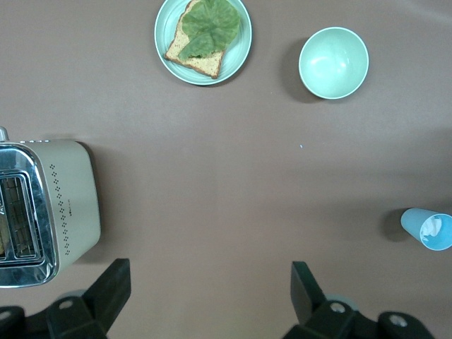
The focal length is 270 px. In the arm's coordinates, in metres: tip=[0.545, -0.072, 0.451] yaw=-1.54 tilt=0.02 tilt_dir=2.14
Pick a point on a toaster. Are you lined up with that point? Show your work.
Toaster: pixel (49, 206)
Going straight down, the gripper lands at: (228, 179)
Offset right in the picture: about -0.300 m
Offset up in the picture: about -0.020 m
Picture right, in the arm's axes = (cos(yaw), sin(yaw)) = (cos(-1.54), sin(-1.54)) = (0.031, -1.000)
Picture up, in the arm's axes = (-sin(yaw), cos(yaw)) = (1.000, 0.031)
Move = offset right * picture right + offset up * picture up = -0.300 * (0.031, -1.000) + (-0.020) * (1.000, 0.031) = (-0.029, 0.299) m
New position = tip + move = (0.545, -0.072) + (-0.029, 0.299) = (0.516, 0.227) m
Length of the move = sqrt((-0.029)^2 + 0.299^2) = 0.300 m
Lined up (within 0.02 m)? 0.300 >= 0.02, so no
